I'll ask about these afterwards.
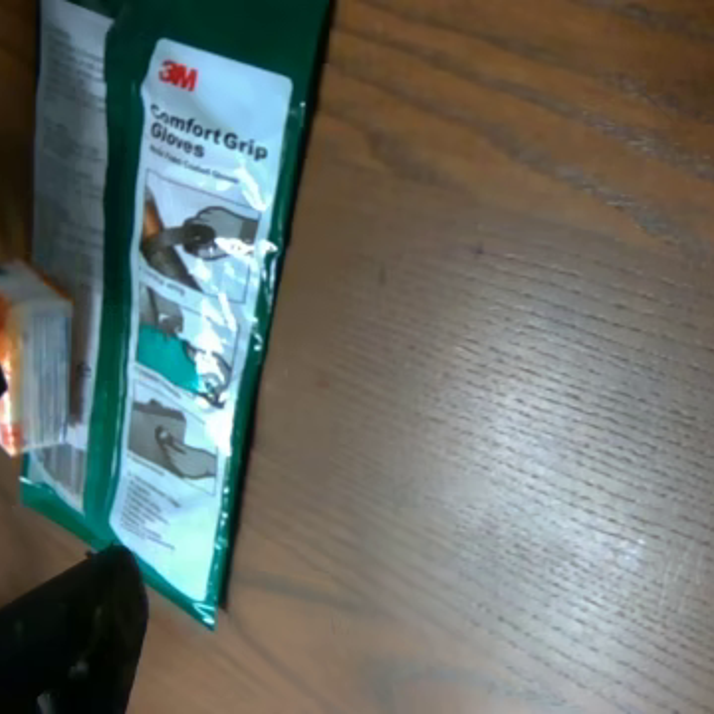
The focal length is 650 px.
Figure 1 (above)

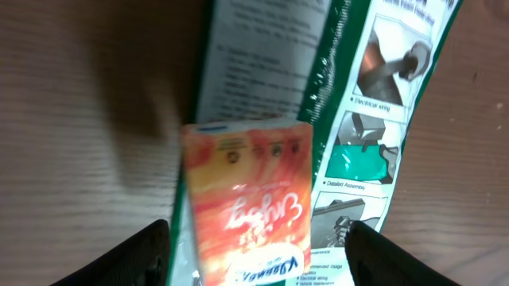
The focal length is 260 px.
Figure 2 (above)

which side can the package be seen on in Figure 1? left
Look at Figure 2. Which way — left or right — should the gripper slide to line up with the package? right
